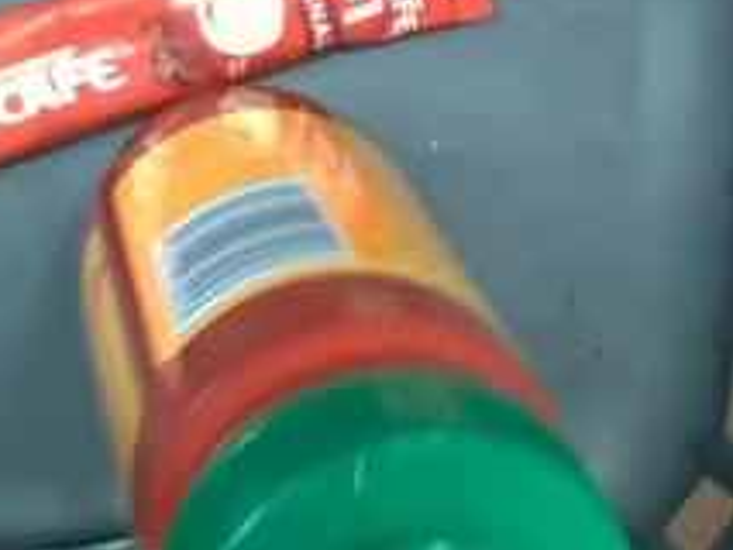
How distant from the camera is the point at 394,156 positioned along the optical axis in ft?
0.759

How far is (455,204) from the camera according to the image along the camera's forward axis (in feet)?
0.776

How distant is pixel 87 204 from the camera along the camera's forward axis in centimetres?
22.2

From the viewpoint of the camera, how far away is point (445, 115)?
9.10 inches

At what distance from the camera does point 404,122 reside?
0.754 ft

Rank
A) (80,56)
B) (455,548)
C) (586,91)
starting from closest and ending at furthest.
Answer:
1. (455,548)
2. (80,56)
3. (586,91)

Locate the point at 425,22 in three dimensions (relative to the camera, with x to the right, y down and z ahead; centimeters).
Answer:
(1.1, -5.0, 21.9)

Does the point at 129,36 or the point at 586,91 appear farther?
the point at 586,91

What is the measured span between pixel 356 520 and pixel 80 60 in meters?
0.131

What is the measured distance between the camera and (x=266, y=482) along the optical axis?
106mm

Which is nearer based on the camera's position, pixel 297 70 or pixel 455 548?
pixel 455 548

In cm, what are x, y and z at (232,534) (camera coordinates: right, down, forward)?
(-1.2, 2.4, 10.4)

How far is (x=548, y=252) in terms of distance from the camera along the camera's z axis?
24.3 cm

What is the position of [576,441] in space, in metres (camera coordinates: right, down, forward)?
(0.047, 0.037, 0.255)

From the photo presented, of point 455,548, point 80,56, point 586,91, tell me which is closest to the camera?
point 455,548

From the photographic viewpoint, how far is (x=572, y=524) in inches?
4.33

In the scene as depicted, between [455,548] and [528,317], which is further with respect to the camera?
[528,317]

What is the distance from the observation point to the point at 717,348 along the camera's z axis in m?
0.248

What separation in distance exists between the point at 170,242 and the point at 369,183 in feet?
0.100

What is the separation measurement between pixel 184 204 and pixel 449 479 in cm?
7.2

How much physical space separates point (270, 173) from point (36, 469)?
0.108 metres

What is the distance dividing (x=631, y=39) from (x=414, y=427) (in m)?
0.151

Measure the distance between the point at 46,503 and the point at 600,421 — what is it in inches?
4.80
